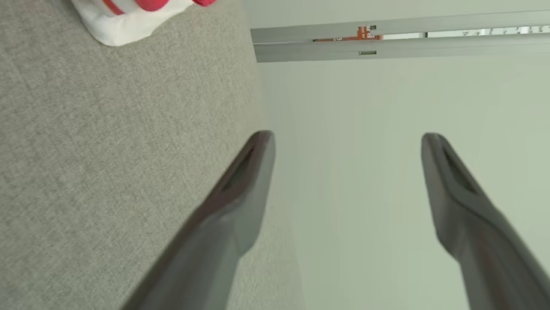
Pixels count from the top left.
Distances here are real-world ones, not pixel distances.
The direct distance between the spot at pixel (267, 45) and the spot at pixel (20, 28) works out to 62.8 centimetres.
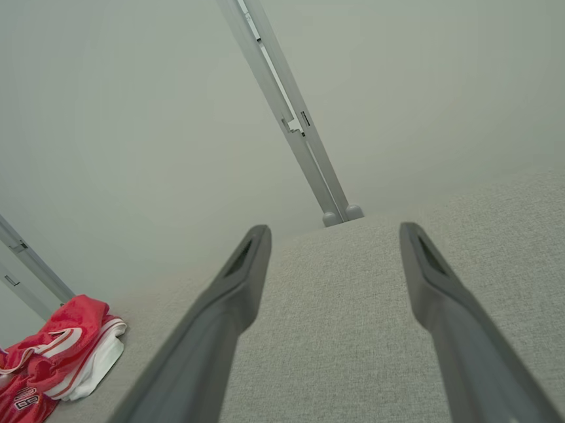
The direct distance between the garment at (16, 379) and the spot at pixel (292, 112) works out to 64.3 centimetres.
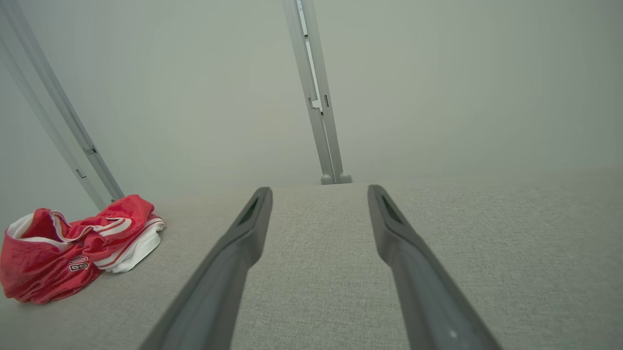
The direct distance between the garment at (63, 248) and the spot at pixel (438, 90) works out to 84.9 centimetres.
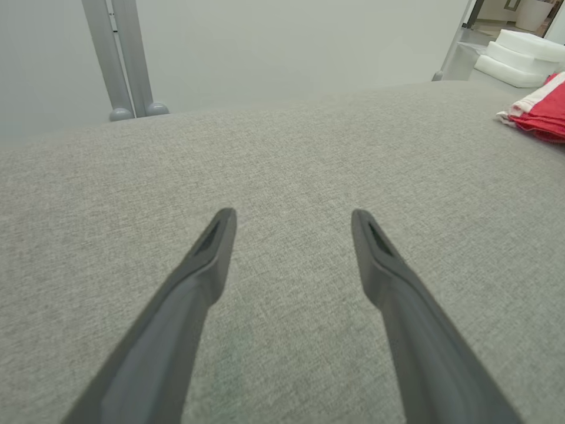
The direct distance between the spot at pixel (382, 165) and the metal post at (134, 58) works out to 49.1 centimetres.
